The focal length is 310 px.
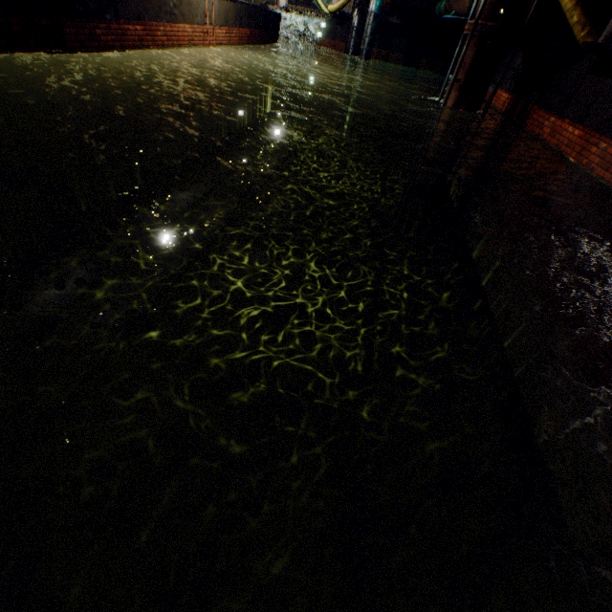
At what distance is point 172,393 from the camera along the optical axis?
5.48m

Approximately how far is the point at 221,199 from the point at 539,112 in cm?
917

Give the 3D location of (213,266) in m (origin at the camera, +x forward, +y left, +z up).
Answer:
(8.23, 2.48, 1.07)

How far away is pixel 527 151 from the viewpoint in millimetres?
7305

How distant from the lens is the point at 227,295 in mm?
7695

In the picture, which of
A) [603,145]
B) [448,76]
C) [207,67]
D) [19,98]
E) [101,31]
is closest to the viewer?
[603,145]

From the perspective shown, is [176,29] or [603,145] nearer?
[603,145]

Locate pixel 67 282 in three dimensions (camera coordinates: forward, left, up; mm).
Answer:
(6336, 4940, 485)

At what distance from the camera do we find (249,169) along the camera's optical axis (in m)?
12.9

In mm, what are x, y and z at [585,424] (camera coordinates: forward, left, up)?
(4031, -3685, -1556)

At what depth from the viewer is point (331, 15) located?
67.0 feet

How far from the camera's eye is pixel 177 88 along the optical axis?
936 centimetres

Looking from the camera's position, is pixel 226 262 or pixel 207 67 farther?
pixel 207 67

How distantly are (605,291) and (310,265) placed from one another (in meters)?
6.34

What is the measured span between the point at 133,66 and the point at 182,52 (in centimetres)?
162

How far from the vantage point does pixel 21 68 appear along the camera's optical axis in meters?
5.41

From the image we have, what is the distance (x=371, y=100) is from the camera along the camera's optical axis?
21062 mm

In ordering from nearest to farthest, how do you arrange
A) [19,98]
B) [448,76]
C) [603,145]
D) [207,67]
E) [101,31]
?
[603,145], [19,98], [101,31], [448,76], [207,67]

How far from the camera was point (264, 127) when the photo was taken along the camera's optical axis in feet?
54.1

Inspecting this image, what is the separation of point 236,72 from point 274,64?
18.0ft

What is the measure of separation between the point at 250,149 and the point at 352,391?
12551 millimetres

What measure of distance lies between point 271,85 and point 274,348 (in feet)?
55.4

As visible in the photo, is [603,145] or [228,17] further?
[228,17]
